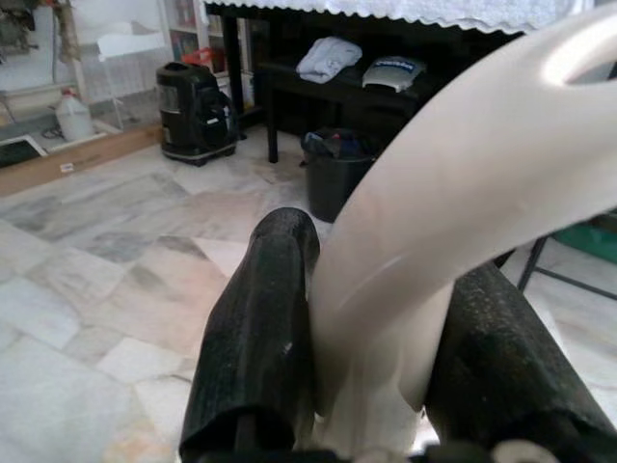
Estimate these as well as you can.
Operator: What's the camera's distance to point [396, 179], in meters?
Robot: 0.087 m
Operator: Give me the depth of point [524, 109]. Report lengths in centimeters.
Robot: 6.8 cm
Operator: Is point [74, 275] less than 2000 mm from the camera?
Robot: yes
